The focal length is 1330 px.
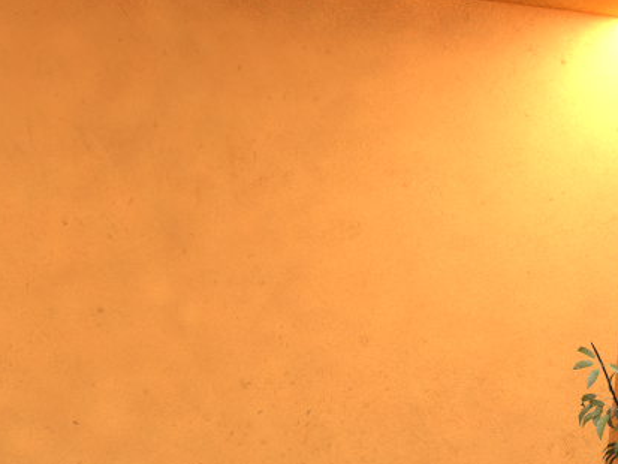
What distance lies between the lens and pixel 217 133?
6.21 meters

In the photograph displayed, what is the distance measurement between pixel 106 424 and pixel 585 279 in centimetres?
231

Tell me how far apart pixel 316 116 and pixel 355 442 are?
152 centimetres

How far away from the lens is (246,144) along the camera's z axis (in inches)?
244

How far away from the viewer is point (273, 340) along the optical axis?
617 cm

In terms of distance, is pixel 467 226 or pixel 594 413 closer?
pixel 594 413

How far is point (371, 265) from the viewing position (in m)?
6.15

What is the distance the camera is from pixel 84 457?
620 cm

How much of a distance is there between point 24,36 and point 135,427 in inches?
74.4

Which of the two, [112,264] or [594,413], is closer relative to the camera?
[594,413]

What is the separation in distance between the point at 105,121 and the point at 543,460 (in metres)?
2.57

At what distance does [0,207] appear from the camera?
247 inches

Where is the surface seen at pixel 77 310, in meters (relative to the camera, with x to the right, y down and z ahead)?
(-1.07, 0.36, 6.23)

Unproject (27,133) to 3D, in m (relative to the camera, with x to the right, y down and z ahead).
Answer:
(-1.31, -0.46, 6.27)

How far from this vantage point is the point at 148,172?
623 cm

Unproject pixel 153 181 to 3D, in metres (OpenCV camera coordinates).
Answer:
(-0.72, -0.23, 6.23)

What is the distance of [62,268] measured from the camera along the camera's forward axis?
20.5 feet

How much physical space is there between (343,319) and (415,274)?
392 mm

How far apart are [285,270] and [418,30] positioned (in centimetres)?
128

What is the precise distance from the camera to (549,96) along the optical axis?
6.13 meters

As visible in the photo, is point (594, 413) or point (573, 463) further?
point (573, 463)
